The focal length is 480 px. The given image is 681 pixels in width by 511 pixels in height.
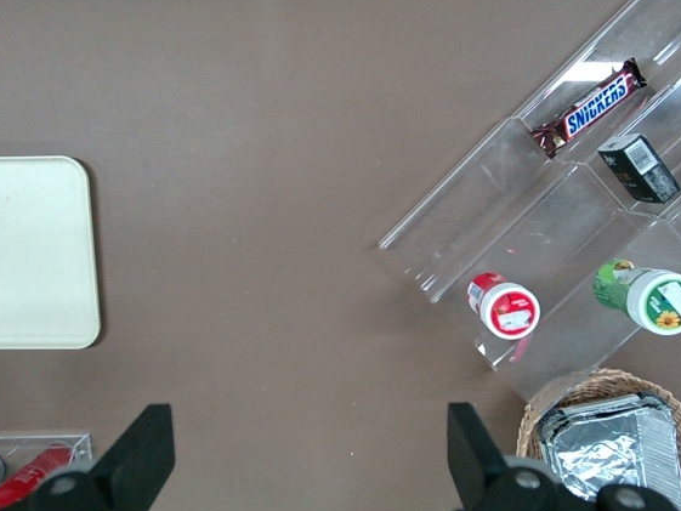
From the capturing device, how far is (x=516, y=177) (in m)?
0.593

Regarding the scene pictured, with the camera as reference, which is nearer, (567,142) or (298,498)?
(567,142)

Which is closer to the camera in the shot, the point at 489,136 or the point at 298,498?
the point at 489,136

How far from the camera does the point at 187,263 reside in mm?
633

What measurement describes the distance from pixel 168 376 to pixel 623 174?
0.599 m

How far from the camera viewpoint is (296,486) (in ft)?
2.229

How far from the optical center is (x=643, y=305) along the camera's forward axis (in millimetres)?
391

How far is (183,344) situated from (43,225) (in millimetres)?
238

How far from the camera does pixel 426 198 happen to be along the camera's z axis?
0.603 metres

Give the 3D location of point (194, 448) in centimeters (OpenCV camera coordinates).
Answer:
(-20.0, 26.5, 67.5)

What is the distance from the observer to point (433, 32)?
57.2 centimetres

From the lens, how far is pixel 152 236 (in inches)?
24.80

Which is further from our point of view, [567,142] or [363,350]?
[363,350]

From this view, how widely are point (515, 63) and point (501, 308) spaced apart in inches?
12.80

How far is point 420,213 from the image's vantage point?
606 mm

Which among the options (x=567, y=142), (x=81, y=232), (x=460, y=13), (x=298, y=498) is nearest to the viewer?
(x=567, y=142)

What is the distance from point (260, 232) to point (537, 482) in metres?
0.547

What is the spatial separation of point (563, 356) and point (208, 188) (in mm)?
489

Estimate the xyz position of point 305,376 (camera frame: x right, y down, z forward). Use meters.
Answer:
(-0.047, 0.163, 0.651)

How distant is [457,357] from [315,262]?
225 millimetres

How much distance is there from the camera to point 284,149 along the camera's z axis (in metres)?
0.605

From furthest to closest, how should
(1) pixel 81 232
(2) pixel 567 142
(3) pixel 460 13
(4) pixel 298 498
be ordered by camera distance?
1. (4) pixel 298 498
2. (1) pixel 81 232
3. (3) pixel 460 13
4. (2) pixel 567 142

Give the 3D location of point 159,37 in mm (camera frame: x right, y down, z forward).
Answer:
(-222, -269, 588)
